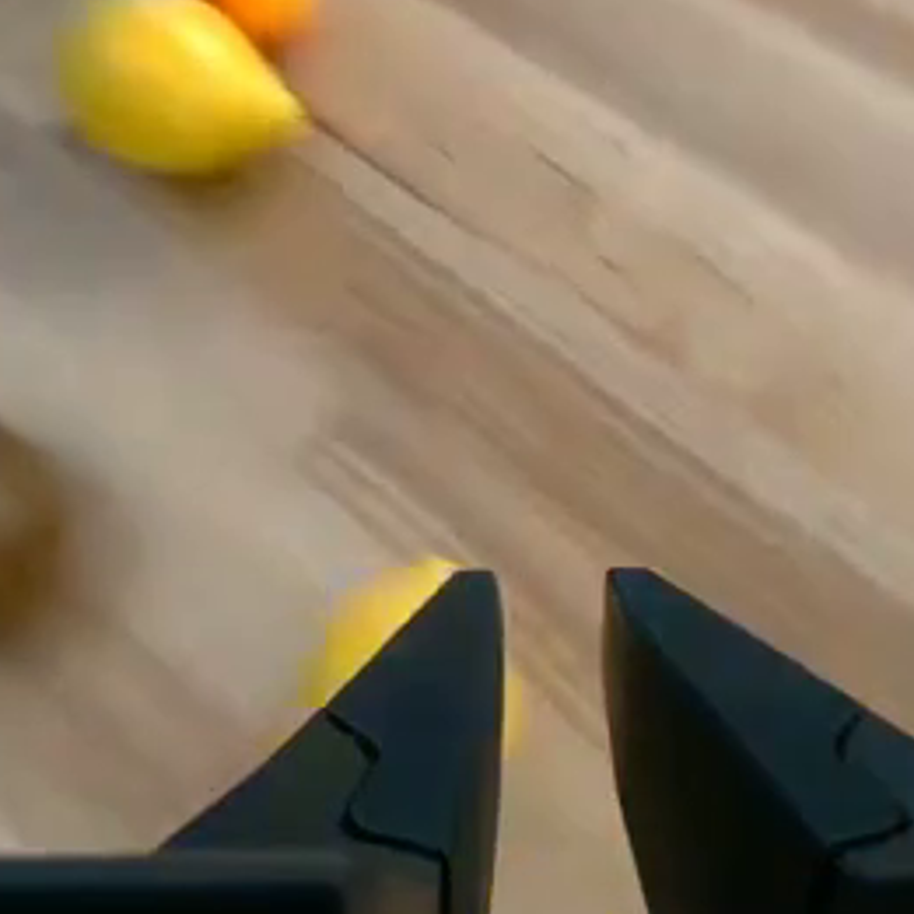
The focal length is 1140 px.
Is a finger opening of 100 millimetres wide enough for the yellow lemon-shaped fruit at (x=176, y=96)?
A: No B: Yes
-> B
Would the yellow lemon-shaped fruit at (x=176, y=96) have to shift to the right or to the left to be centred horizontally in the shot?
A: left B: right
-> B
